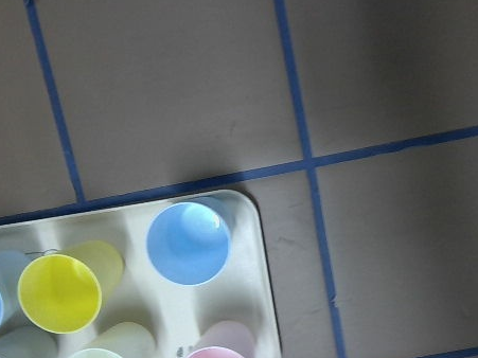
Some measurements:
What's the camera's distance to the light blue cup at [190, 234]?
50.0 cm.
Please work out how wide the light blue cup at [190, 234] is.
8.3 cm.
